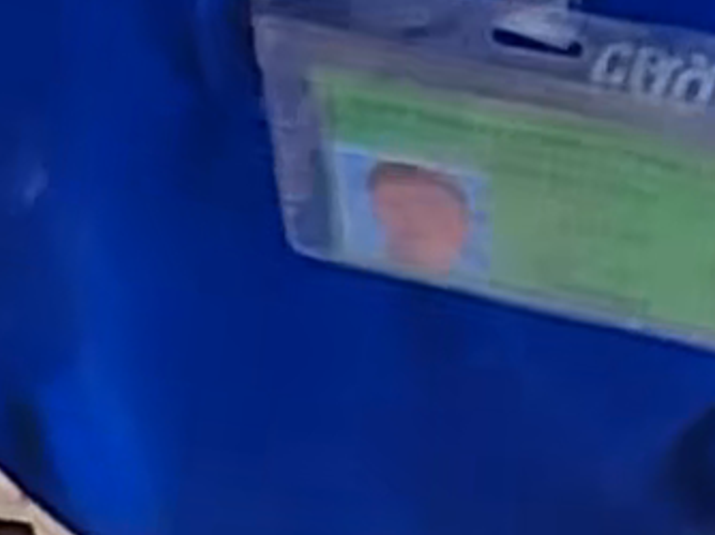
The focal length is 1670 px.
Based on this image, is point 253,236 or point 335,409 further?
point 335,409

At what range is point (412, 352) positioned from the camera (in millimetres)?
376

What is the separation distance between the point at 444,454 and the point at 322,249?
99 millimetres

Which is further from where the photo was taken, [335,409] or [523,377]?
[335,409]

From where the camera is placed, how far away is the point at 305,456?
447mm

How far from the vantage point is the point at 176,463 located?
48.8 cm

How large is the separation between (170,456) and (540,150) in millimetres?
222

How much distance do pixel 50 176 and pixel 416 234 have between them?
0.277ft

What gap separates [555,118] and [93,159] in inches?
4.08

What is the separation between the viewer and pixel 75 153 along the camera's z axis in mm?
346

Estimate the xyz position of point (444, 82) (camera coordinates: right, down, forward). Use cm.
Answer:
(1.5, -3.2, 29.1)

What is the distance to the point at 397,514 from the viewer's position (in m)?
0.467

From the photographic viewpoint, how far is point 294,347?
0.393 m

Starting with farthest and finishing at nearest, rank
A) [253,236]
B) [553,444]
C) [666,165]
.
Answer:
[553,444]
[253,236]
[666,165]

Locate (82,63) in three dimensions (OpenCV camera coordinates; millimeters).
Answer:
(-51, -38, 317)

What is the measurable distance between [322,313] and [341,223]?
0.042 metres

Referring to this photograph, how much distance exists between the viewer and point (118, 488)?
52.8cm

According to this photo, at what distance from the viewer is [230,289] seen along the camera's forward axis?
37.8 cm

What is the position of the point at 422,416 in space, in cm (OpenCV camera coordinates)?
(1.6, 3.6, 40.6)

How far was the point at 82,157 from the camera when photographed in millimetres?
346

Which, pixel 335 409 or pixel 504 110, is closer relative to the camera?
pixel 504 110

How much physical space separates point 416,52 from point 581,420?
135mm

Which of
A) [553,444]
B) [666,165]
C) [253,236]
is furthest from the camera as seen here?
[553,444]
